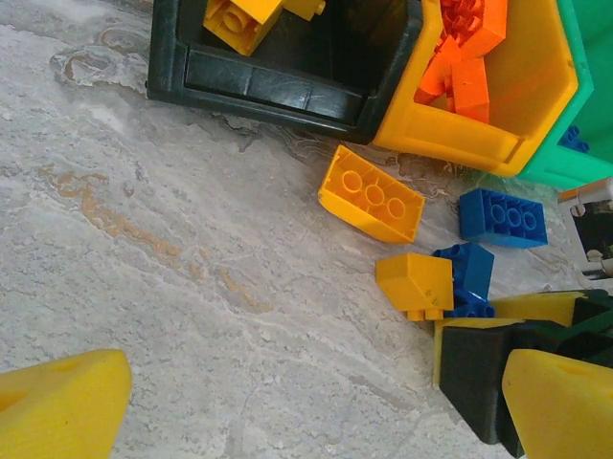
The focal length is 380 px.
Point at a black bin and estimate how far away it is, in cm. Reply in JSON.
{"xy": [316, 85], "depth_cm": 19.1}
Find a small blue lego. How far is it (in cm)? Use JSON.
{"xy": [499, 219], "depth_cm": 26.0}
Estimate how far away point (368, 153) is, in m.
0.250
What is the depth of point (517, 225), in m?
0.260
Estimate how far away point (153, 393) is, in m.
0.165
